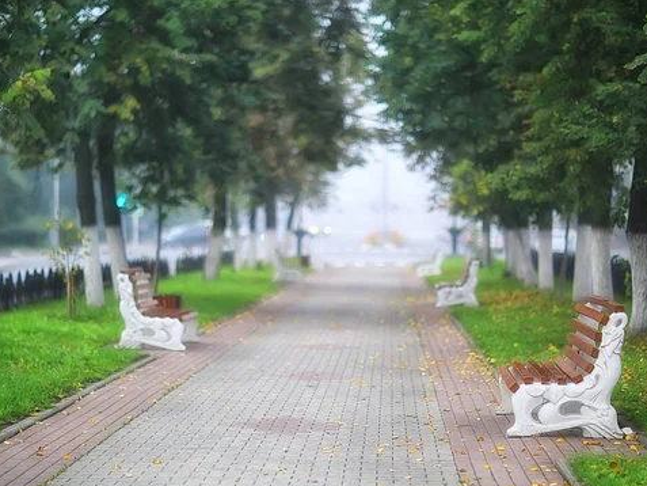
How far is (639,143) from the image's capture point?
15.7m

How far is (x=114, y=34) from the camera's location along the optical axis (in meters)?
21.3

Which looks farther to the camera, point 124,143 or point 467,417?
point 124,143

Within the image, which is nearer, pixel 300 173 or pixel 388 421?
pixel 388 421

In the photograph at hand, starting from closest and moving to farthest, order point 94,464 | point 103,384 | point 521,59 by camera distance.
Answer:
point 94,464 < point 103,384 < point 521,59

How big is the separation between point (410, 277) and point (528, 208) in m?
20.1

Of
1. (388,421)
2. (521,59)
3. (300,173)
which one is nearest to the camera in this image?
(388,421)

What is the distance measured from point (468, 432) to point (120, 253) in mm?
16450

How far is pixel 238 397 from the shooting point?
12911 millimetres

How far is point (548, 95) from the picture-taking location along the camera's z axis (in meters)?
18.4

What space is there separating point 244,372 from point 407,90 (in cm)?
1085

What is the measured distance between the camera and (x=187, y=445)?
987cm

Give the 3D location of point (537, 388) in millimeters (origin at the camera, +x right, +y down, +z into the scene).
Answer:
(1738, 1183, 10229)

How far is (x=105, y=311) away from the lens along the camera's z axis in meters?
23.3

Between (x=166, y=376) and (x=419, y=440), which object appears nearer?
(x=419, y=440)

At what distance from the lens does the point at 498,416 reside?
1148cm

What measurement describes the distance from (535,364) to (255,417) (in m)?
2.66

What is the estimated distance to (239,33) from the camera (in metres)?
25.8

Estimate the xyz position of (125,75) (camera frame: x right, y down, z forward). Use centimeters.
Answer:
(-357, -302, 2284)

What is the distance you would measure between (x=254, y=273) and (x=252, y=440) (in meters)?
38.9

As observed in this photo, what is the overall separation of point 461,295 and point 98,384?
15707 millimetres

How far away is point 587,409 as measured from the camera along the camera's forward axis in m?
10.2

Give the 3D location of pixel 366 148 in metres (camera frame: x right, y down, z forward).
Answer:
(1.52, -3.31, 44.37)
